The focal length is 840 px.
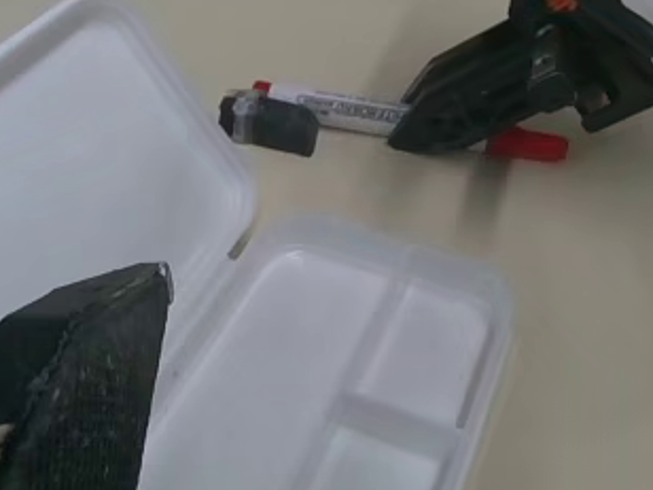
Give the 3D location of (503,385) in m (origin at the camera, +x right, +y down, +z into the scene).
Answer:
(0.054, 0.042, 0.254)

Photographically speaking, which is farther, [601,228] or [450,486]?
[601,228]

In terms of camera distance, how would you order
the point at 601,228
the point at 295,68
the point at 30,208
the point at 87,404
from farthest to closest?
the point at 295,68 → the point at 601,228 → the point at 30,208 → the point at 87,404

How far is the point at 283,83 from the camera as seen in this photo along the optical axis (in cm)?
35.9

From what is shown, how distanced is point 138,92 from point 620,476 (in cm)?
17.8

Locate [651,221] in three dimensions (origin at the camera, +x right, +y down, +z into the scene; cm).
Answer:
(11.9, -0.8, 30.1)

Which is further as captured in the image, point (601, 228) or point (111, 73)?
point (601, 228)

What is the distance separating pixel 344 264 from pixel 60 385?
212 millimetres

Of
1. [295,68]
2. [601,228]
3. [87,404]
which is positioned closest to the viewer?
[87,404]

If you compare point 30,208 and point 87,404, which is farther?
point 30,208

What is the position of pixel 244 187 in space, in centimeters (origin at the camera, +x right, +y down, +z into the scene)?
(-2.6, -1.9, 27.6)

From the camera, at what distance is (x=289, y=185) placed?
12.36 inches

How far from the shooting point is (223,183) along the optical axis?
273 millimetres

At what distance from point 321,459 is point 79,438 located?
6.44 inches

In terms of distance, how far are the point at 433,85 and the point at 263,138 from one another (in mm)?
68

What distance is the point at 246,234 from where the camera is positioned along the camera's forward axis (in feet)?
0.957

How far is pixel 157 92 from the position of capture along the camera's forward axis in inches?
10.24

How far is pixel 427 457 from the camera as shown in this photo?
233 millimetres

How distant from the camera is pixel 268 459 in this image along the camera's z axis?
0.758 ft

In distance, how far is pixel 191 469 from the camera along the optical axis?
0.228 meters

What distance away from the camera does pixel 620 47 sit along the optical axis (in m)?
0.267

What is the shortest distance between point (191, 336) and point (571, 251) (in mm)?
133

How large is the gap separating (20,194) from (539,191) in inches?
7.15
